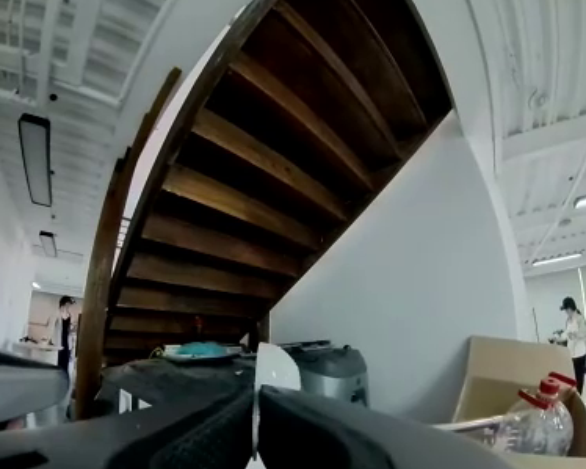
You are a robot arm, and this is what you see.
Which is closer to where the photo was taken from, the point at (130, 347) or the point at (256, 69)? The point at (256, 69).
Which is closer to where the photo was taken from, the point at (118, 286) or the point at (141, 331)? The point at (118, 286).
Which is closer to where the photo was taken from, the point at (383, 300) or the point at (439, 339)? The point at (439, 339).
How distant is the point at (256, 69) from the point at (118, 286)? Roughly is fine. Around 4 feet.
